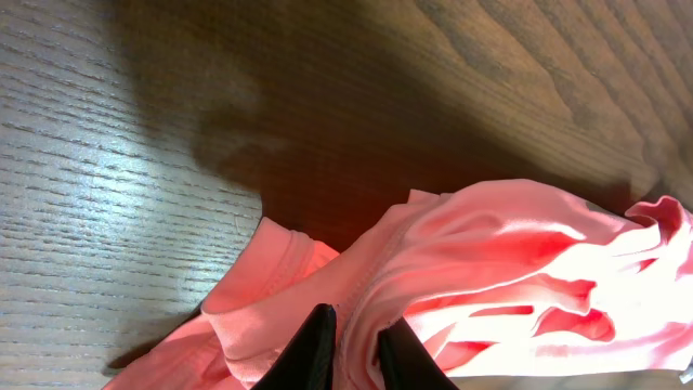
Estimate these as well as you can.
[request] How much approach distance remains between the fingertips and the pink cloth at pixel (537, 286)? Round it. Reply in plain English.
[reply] Still 9 cm.
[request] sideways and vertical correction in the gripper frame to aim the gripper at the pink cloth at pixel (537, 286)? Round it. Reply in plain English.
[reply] You'd move 11 cm right and 7 cm down.
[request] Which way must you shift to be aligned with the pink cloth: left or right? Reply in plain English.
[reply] From what I can see, right.
